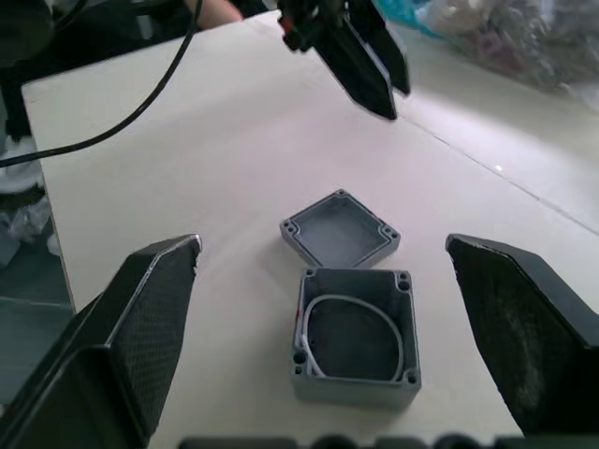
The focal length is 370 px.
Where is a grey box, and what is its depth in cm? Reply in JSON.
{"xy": [386, 289], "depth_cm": 22.9}
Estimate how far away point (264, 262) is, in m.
0.29
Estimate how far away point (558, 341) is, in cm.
6.1
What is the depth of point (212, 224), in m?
0.33
